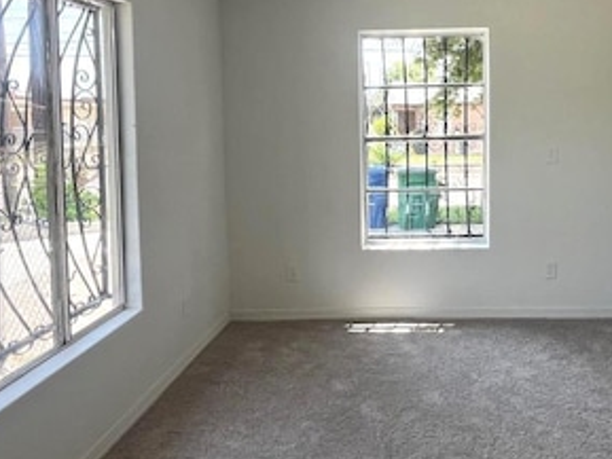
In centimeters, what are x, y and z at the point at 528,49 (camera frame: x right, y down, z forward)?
(151, -122, 341)

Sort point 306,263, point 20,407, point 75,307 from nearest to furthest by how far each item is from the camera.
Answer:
point 20,407 < point 75,307 < point 306,263

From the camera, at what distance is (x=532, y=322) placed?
3706 millimetres

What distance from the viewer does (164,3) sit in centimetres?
310

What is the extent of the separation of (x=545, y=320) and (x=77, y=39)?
325cm

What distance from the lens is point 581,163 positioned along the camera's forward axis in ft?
11.4

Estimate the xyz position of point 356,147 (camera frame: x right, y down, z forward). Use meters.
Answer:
(0.38, -0.59, 3.82)

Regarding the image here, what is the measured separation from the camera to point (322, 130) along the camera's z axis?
385cm

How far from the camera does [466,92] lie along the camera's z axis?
3.72m

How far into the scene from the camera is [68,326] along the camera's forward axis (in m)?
2.68

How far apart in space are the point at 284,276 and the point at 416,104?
1.54 m

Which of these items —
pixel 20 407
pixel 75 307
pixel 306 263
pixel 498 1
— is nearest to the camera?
pixel 20 407

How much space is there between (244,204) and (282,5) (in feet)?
4.64

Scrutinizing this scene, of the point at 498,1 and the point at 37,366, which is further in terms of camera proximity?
the point at 498,1

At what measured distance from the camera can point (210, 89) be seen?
376 cm

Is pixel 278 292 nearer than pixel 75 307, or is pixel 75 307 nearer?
pixel 75 307

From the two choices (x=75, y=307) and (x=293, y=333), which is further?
(x=293, y=333)

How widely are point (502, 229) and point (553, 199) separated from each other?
405mm

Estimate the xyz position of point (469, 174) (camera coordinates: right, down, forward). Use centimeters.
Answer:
(120, -41, 385)

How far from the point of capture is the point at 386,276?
396cm

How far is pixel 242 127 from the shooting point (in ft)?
13.0

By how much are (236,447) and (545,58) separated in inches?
114

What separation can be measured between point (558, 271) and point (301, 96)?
2167 millimetres
